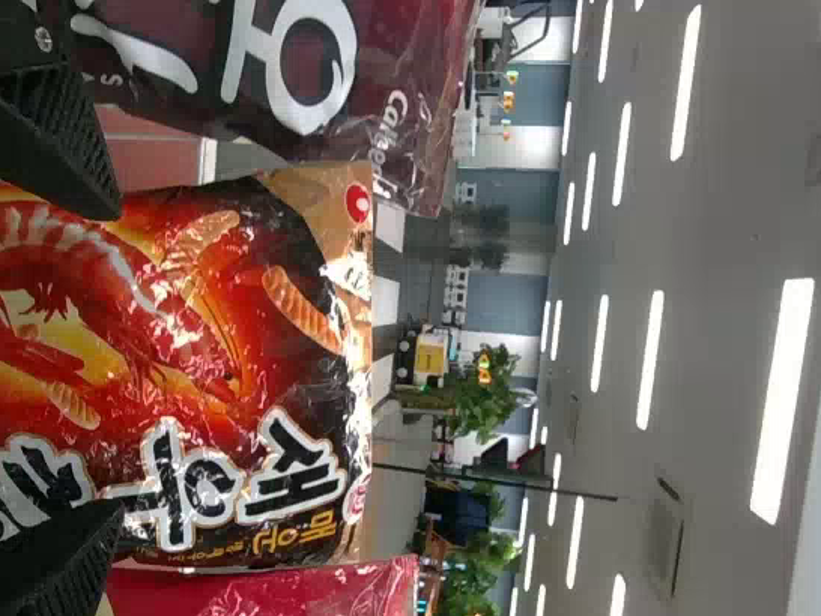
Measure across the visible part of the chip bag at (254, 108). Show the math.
True size ≈ 12.9 cm
Endpoints: (124, 108), (454, 108)
Size in the image = 454 − 124 = 330 px
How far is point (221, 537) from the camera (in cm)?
21.3
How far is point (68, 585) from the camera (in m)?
0.123
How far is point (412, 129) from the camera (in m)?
0.236
